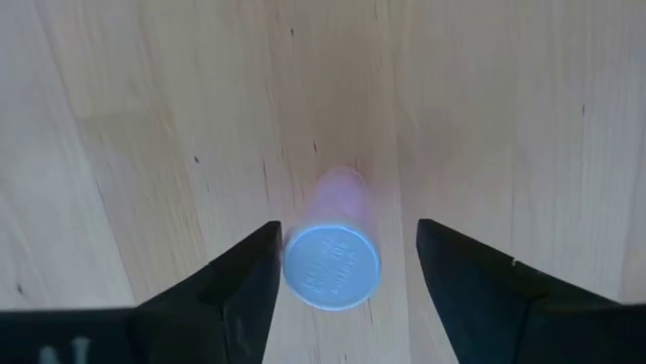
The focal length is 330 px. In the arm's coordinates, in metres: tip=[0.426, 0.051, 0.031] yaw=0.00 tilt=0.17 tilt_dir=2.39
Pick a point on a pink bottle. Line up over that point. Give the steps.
Pink bottle: at (335, 257)
Where the gripper would land: (353, 234)
Offset right in the picture ≈ -0.004 m
Offset up in the picture ≈ 0.002 m
Picture right, in the arm's axes = (cos(yaw), sin(yaw)) = (cos(0.00), sin(0.00)) = (1.000, 0.000)
Picture up, in the arm's axes = (-sin(yaw), cos(yaw)) = (0.000, 1.000)
Move = offset right · picture right + offset up · picture up = -0.004 · (1.000, 0.000) + 0.002 · (0.000, 1.000) = (-0.004, 0.002) m
Goal = tip + move = (0.426, 0.051) + (-0.004, 0.002) = (0.422, 0.053) m
Distance to move = √((-0.004)² + 0.002²) = 0.004 m
Already lined up (within 0.02 m)? 0.004 < 0.02, so yes
